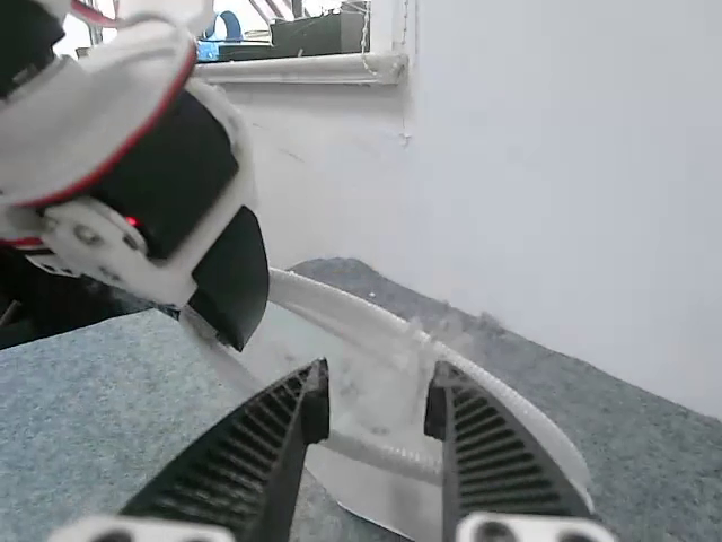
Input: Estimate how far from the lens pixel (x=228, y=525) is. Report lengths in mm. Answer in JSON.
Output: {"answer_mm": 77}
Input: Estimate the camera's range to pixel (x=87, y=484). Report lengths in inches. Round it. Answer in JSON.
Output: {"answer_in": 13}
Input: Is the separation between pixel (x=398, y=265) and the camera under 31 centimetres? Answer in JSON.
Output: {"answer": false}
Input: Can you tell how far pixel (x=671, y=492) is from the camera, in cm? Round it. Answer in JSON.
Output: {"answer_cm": 34}
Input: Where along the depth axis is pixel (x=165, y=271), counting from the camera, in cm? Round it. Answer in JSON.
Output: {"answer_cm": 12}
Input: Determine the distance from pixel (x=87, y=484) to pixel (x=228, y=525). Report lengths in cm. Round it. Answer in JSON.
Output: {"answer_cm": 32}
